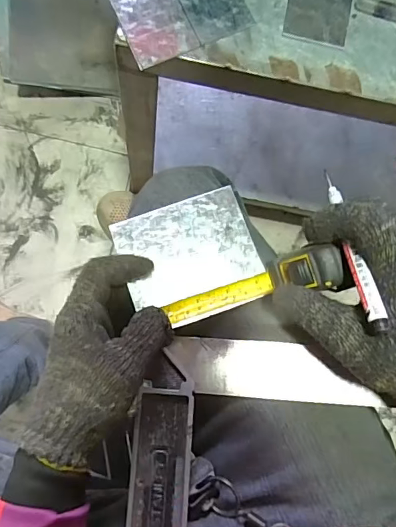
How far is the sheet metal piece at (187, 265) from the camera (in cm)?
36.5
